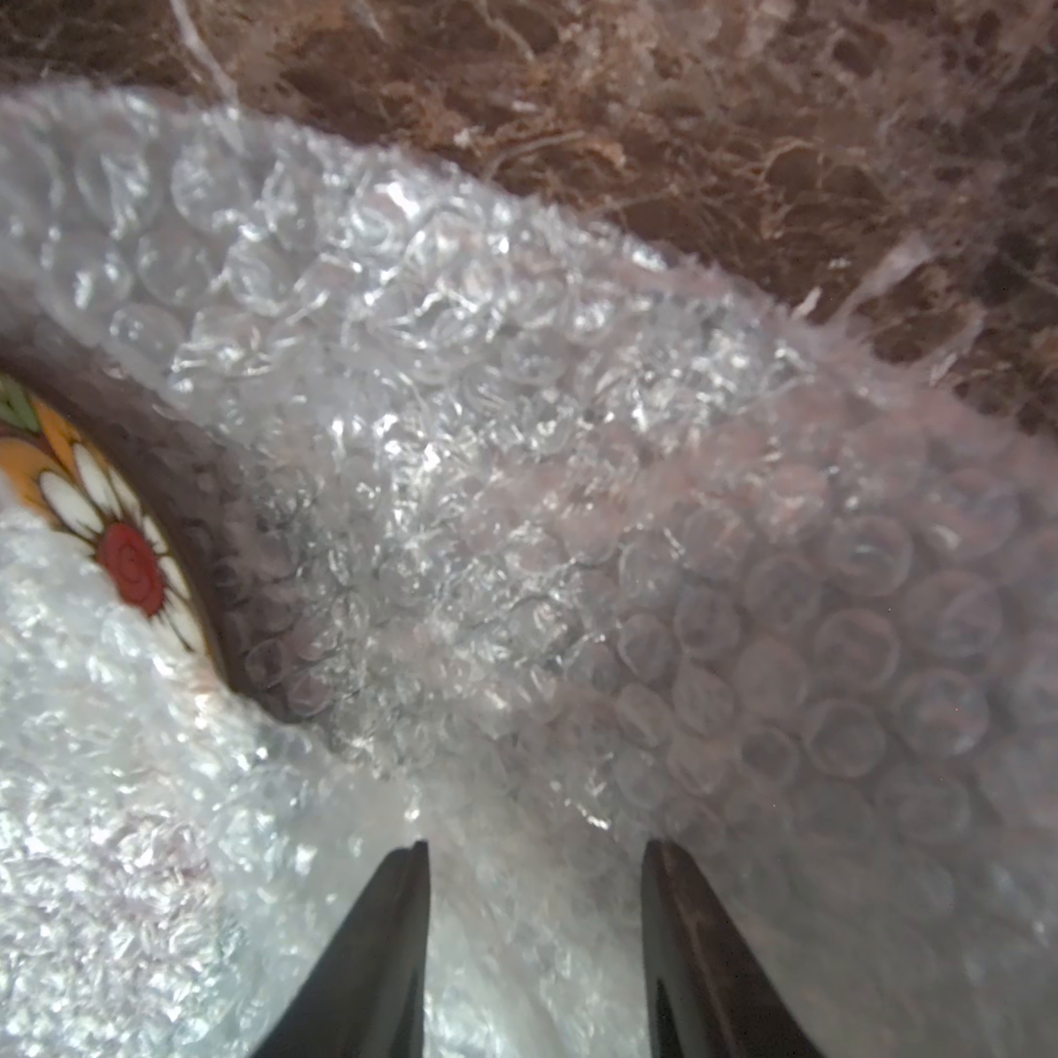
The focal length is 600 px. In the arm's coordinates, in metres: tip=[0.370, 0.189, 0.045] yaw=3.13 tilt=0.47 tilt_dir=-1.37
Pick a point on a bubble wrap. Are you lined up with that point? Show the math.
Bubble wrap: at (638, 572)
Going straight down, the gripper lands at: (542, 813)
Offset right in the picture: about 0.018 m
Offset up in the picture: about 0.045 m
Picture right, in the arm's axes = (cos(yaw), sin(yaw)) = (cos(3.13), sin(3.13)) = (-1.000, 0.012)
Picture up, in the arm's axes = (-sin(yaw), cos(yaw)) = (-0.012, -1.000)
Move = offset right * picture right + offset up * picture up = 0.018 * (-1.000, 0.012) + 0.045 * (-0.012, -1.000) = (-0.019, -0.045) m
Target = tip + move = (0.370, 0.189) + (-0.019, -0.045) = (0.351, 0.144) m
Length of the move = sqrt((-0.019)^2 + (-0.045)^2) = 0.049 m
Lined up (within 0.02 m)? 0.049 >= 0.02, so no
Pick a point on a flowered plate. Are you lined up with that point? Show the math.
Flowered plate: at (66, 479)
Going straight down, the gripper lands at: (542, 813)
Offset right in the picture: about -0.089 m
Offset up in the picture: about 0.061 m
Picture right, in the arm's axes = (cos(yaw), sin(yaw)) = (cos(3.13), sin(3.13)) = (-1.000, 0.012)
Picture up, in the arm's axes = (-sin(yaw), cos(yaw)) = (-0.012, -1.000)
Move = offset right * picture right + offset up * picture up = -0.089 * (-1.000, 0.012) + 0.061 * (-0.012, -1.000) = (0.088, -0.062) m
Target = tip + move = (0.370, 0.189) + (0.088, -0.062) = (0.458, 0.127) m
Length of the move = sqrt(0.088^2 + (-0.062)^2) = 0.108 m
Lined up (within 0.02 m)? 0.108 >= 0.02, so no
